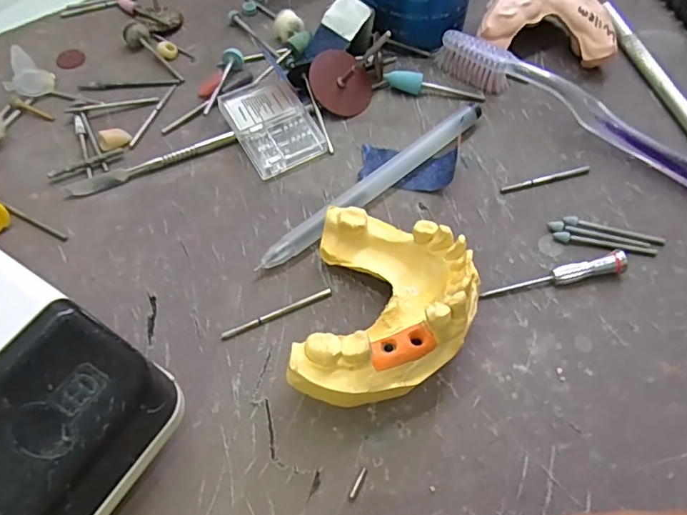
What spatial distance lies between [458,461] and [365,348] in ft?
0.170

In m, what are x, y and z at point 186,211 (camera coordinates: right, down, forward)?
(-0.066, -0.020, 0.222)

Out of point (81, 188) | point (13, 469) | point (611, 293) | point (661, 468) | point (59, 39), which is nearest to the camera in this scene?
point (13, 469)

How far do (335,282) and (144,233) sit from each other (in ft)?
0.267

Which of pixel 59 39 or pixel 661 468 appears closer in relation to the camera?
pixel 661 468

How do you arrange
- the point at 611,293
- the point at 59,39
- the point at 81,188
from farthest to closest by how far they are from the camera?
the point at 59,39 → the point at 81,188 → the point at 611,293

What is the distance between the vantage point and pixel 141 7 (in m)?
0.285

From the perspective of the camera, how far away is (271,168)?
0.230 metres

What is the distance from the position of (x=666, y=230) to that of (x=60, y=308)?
0.228m

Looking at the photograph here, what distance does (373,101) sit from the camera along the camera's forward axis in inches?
10.17

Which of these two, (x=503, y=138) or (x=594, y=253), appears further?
(x=503, y=138)

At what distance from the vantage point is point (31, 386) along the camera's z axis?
118mm

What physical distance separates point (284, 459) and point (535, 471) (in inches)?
3.27

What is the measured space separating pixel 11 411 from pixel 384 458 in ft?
0.357

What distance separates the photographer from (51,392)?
120mm

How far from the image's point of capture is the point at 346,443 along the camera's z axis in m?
0.175

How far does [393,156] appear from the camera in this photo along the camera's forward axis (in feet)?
0.778

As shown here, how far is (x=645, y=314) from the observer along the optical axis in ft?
0.661

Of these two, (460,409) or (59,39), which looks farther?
(59,39)

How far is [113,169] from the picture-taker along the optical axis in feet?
0.762

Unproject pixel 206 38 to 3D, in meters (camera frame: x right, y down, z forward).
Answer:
(-0.073, -0.117, 0.280)

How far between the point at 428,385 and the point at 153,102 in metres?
0.184

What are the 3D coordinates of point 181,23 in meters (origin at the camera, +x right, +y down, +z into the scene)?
(-0.087, -0.126, 0.284)
